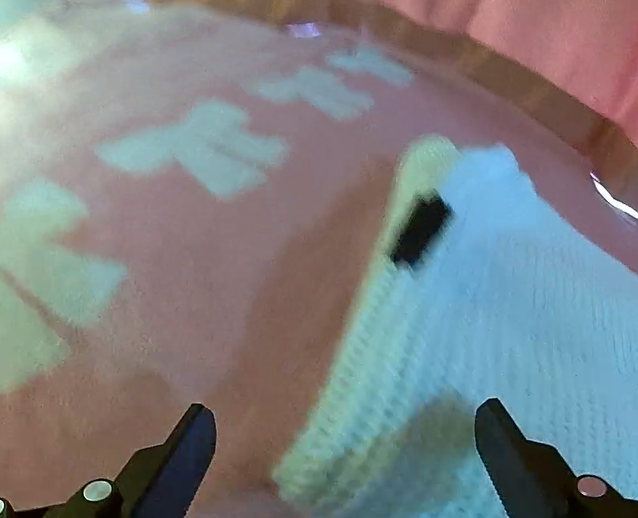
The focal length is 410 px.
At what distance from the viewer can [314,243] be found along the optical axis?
0.21m

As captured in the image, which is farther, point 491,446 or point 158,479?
point 491,446

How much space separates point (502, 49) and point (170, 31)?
1.229 ft

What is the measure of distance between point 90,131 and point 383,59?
353 millimetres

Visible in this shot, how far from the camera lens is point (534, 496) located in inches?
2.60

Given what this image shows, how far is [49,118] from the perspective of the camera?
23.1 centimetres

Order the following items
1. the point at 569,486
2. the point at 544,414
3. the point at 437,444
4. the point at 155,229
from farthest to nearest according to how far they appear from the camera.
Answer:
the point at 155,229 > the point at 544,414 > the point at 437,444 > the point at 569,486

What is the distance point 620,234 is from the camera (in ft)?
1.17

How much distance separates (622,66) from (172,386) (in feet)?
1.81

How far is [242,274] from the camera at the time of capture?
0.608 feet

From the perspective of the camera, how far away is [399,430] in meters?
0.12

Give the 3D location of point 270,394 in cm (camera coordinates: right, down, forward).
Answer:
(-1.9, 5.1, 15.0)

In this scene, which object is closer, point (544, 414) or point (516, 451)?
point (516, 451)

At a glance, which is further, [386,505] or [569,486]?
[386,505]

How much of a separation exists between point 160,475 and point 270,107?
27.3 cm

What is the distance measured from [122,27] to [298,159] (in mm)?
288

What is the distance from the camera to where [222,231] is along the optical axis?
0.20m

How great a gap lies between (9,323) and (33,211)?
0.07 m

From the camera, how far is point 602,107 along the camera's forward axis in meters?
0.40

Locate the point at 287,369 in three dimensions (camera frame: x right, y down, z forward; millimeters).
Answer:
(-13, 44, 160)

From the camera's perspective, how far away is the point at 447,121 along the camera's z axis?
1.247 ft

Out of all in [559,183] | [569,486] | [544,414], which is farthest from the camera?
[559,183]

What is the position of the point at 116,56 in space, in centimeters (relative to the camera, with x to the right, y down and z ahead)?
(-18.3, -18.5, 30.4)
